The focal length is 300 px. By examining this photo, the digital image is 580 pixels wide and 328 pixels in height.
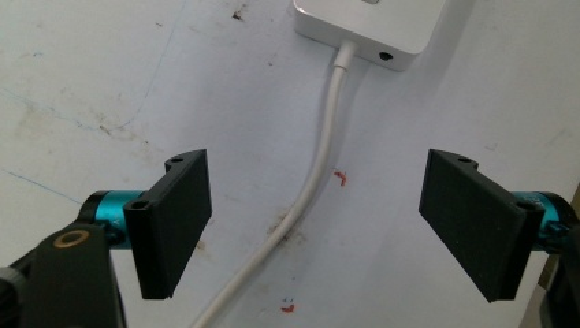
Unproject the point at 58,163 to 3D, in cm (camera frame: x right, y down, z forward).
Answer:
(-17.0, -0.1, 21.6)

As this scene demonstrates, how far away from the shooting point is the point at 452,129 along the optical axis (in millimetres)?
200

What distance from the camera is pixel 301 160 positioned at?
0.20 metres

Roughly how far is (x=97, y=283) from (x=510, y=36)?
26.0 cm

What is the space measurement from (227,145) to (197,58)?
0.220 feet

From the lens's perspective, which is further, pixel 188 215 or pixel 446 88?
pixel 446 88

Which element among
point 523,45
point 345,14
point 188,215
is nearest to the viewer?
point 188,215

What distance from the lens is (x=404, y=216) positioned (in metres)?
0.20

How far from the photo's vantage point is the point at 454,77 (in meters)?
0.20

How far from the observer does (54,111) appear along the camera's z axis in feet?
0.71

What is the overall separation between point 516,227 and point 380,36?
14.2 centimetres

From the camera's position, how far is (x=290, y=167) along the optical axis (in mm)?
205

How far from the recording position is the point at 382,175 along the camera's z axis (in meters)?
0.20

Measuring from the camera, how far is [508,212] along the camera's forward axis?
7.0cm

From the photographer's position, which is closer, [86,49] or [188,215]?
[188,215]

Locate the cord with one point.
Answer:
[318, 170]

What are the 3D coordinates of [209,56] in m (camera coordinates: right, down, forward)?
(-0.057, -0.077, 0.212)

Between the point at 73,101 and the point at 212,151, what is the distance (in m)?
0.11
